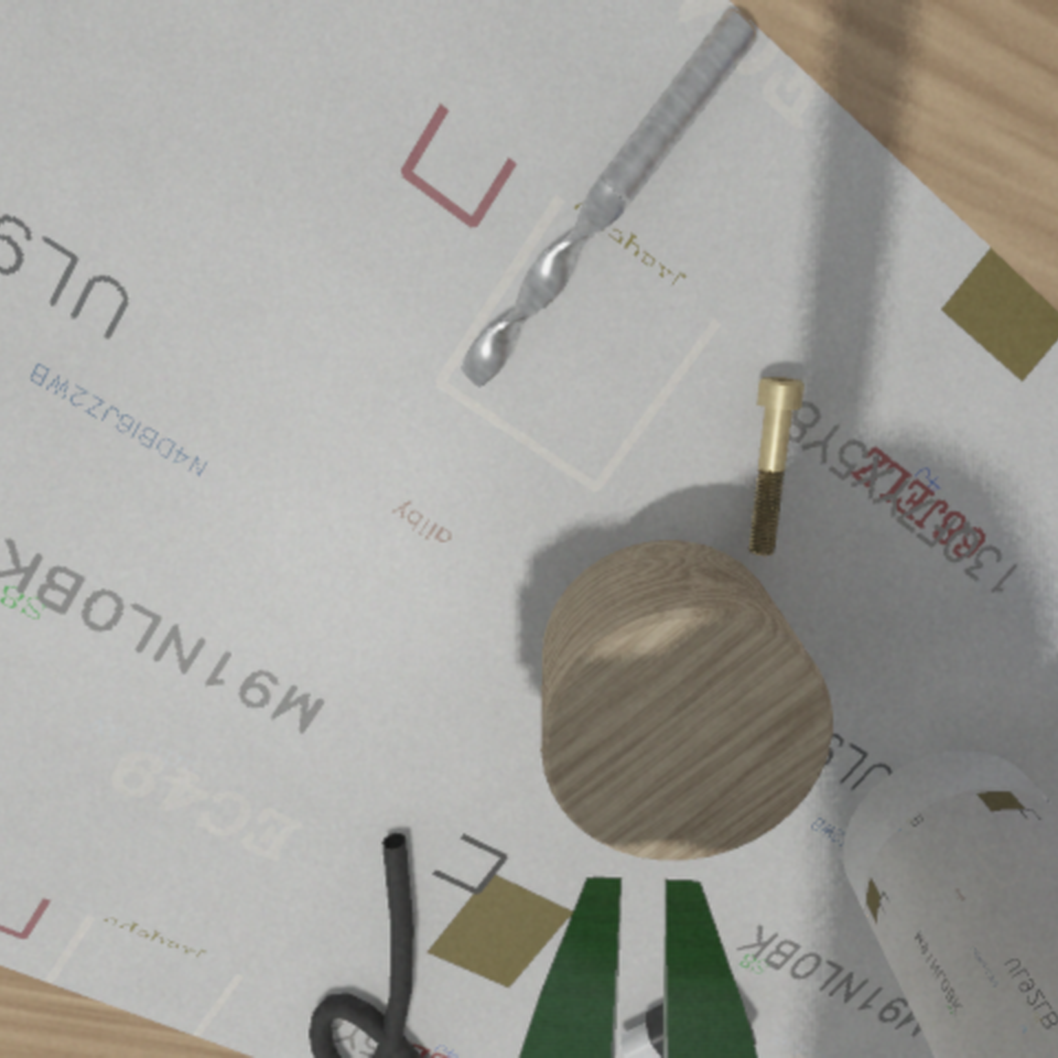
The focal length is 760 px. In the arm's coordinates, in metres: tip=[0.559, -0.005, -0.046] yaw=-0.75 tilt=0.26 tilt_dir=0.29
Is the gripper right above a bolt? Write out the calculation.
Bolt: at (772, 457)
Going straight down, the gripper lands at: (631, 807)
Offset right in the picture ≈ 0.031 m
Offset up in the picture ≈ 0.060 m
Picture right, in the arm's axes = (cos(yaw), sin(yaw)) = (cos(-0.75), sin(-0.75)) = (0.732, -0.682)
Picture up, in the arm's axes = (-sin(yaw), cos(yaw)) = (0.682, 0.732)
Move = offset right · picture right + offset up · picture up = 0.031 · (0.732, -0.682) + 0.060 · (0.682, 0.732) = (0.064, 0.023) m
New position = tip + move = (0.559, -0.005) + (0.064, 0.023) = (0.623, 0.018) m
Distance to move = √(0.064² + 0.023²) = 0.068 m
Lined up (within 0.02 m)? 0.068 ≥ 0.02, so no
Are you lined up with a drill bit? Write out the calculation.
Drill bit: at (618, 184)
Going straight down, the gripper lands at: (631, 807)
Offset right in the picture ≈ -0.002 m
Offset up in the picture ≈ 0.112 m
Picture right, in the arm's axes = (cos(yaw), sin(yaw)) = (cos(-0.75), sin(-0.75)) = (0.732, -0.682)
Picture up, in the arm's axes = (-sin(yaw), cos(yaw)) = (0.682, 0.732)
Move = offset right · picture right + offset up · picture up = -0.002 · (0.732, -0.682) + 0.112 · (0.682, 0.732) = (0.075, 0.083) m
New position = tip + move = (0.559, -0.005) + (0.075, 0.083) = (0.634, 0.078) m
Distance to move = √(0.075² + 0.083²) = 0.112 m
Lined up (within 0.02 m)? 0.112 ≥ 0.02, so no
